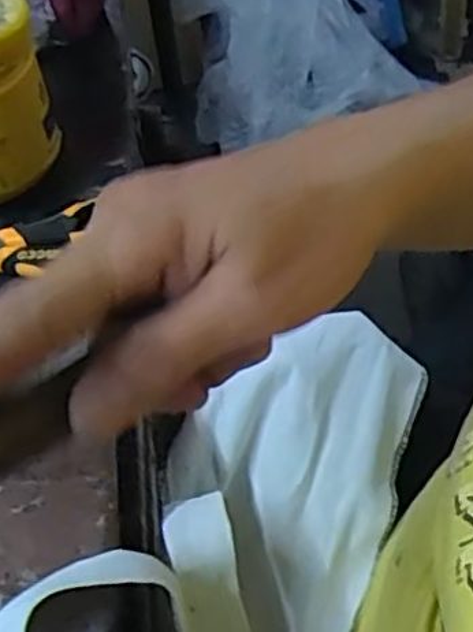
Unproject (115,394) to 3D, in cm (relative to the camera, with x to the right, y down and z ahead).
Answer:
(-3.3, 2.2, 22.6)

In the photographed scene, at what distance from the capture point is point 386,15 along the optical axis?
5.678ft

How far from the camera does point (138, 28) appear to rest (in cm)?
172.0

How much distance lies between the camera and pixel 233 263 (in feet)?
0.738

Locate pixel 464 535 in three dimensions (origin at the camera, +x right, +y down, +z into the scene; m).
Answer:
(0.078, 0.076, 0.276)

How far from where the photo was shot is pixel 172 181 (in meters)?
0.236

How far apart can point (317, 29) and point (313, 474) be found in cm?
129.2

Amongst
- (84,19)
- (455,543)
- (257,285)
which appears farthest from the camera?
(84,19)

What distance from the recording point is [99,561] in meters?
0.311

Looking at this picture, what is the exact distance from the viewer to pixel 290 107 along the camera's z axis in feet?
4.853

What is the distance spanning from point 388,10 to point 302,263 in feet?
5.371

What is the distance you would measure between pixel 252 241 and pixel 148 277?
3.0cm

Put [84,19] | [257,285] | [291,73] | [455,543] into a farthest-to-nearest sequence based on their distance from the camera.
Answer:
[291,73] > [84,19] > [455,543] > [257,285]

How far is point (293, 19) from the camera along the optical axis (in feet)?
5.164

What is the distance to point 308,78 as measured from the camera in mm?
1544

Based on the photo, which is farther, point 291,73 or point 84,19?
point 291,73

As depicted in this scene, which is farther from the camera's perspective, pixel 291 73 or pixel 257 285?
pixel 291 73

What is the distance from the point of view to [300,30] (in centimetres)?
156.6

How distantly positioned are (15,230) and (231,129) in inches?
42.71

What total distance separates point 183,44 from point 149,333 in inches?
60.88

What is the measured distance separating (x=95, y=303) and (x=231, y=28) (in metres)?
1.453

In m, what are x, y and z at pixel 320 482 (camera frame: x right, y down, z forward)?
(0.043, 0.085, 0.416)
